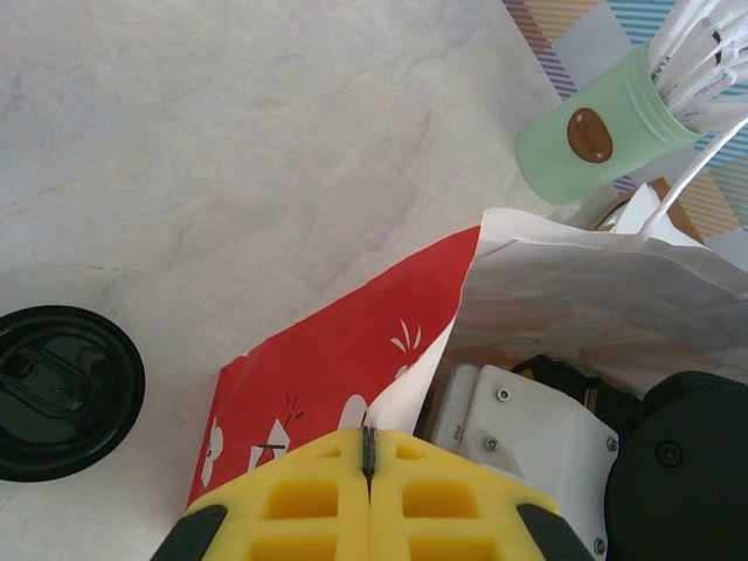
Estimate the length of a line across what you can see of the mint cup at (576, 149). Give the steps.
Real span ≈ 15.1 cm
Edges: (527, 179), (661, 98)
Apparent span = √((661 - 527)² + (179 - 98)²) = 157 px
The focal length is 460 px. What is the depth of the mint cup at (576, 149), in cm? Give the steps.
Distance = focal length × real span / apparent span = 460 × 15.1 / 157 = 44.2 cm
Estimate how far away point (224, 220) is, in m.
0.345
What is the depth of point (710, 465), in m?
0.101
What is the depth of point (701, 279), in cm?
15.9
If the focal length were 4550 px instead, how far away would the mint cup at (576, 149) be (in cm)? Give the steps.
Distance = focal length × real span / apparent span = 4550 × 15.1 / 157 = 437.6 cm
